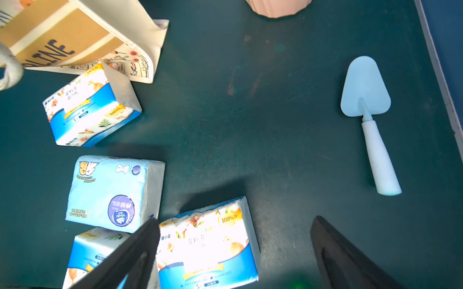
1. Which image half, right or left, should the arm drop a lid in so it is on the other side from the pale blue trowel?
Left.
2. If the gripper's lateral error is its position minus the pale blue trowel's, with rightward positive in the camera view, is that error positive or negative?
Negative.
